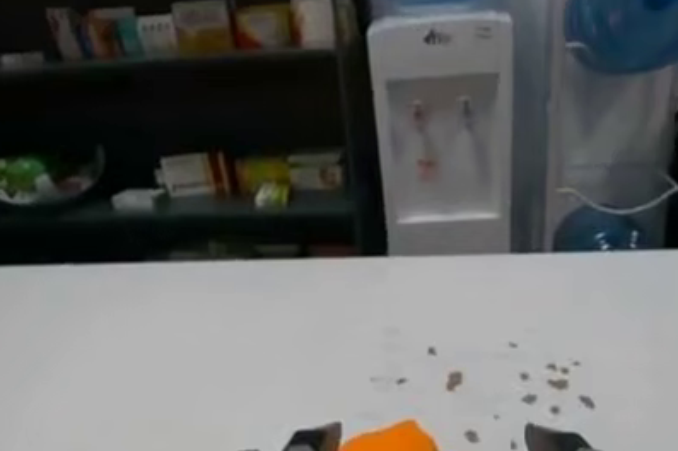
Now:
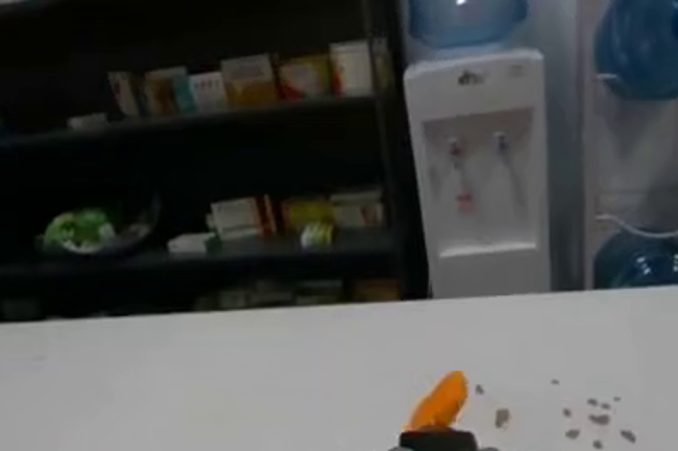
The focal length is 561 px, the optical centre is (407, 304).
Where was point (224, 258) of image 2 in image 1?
[173, 217]
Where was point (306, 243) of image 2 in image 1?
[260, 204]
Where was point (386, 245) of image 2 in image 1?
[344, 209]
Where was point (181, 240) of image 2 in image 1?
[127, 195]
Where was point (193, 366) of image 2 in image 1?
[119, 319]
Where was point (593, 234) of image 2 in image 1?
[554, 208]
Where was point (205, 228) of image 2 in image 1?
[154, 184]
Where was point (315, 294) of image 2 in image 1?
[268, 258]
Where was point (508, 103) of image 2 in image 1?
[474, 66]
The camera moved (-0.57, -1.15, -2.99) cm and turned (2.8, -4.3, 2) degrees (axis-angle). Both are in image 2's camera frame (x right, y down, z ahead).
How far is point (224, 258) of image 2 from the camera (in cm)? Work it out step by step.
Match in image 1: (173, 217)
Lens distortion: small
With the camera's turn undone = (173, 217) rotated by (-2.8, 4.3, -2) degrees = (220, 254)
Parallax in x = 220 − 224 = -4 px, too small to triangulate
Depth by eye ≈ 158.6 cm
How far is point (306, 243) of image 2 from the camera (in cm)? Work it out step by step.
Match in image 1: (260, 204)
Lens distortion: small
With the camera's turn undone = (260, 204) rotated by (-2.8, 4.3, -2) degrees = (302, 238)
Parallax in y = 238 − 243 = -5 px, too small to triangulate
Depth by eye ≈ 153.9 cm
